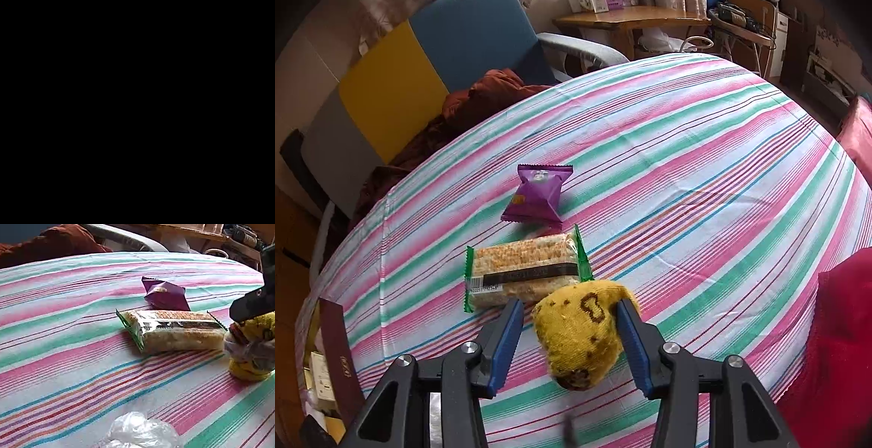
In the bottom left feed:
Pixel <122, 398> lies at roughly 0.162 m from the camera.
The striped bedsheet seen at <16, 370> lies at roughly 0.170 m from the camera.
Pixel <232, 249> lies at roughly 1.658 m from the camera.
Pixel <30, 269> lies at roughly 0.360 m from the camera.
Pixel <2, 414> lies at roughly 0.134 m from the camera.
